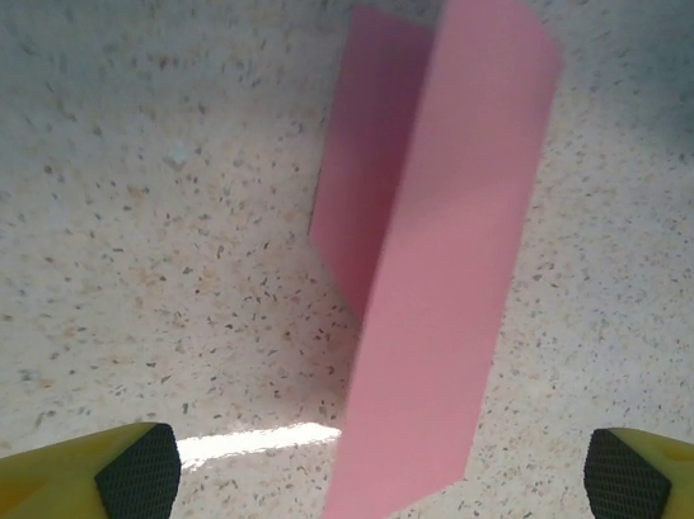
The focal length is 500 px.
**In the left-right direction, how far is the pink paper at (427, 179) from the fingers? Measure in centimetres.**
1.4 cm right

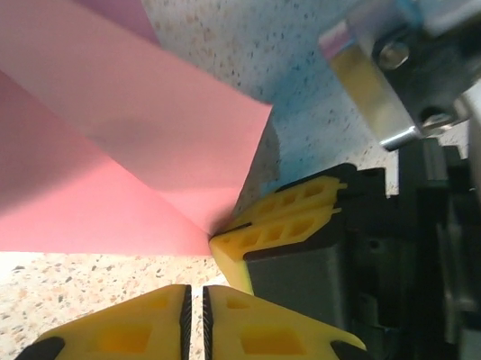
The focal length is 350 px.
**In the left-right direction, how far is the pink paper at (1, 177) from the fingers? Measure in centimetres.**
6.2 cm left

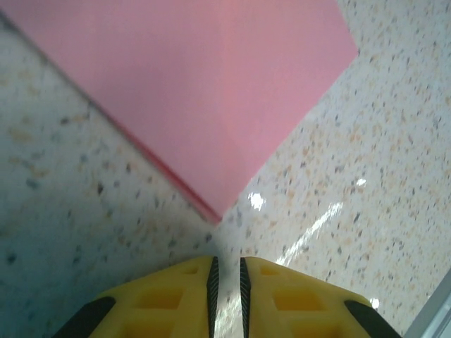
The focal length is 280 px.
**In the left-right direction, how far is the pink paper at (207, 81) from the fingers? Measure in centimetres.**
0.7 cm left

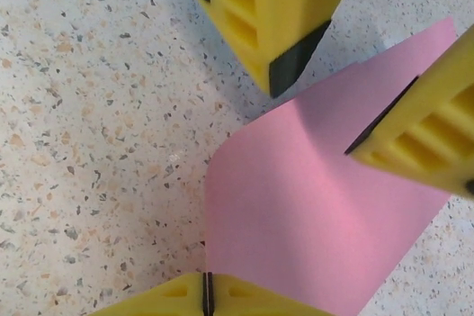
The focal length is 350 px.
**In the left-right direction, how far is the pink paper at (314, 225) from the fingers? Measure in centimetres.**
4.8 cm right

